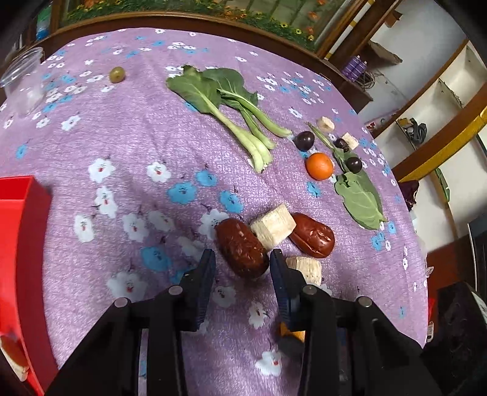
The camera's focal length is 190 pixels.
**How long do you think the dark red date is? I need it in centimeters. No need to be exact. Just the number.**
5

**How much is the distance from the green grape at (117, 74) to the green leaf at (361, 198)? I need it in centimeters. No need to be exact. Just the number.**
38

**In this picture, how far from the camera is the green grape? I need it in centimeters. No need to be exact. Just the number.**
16

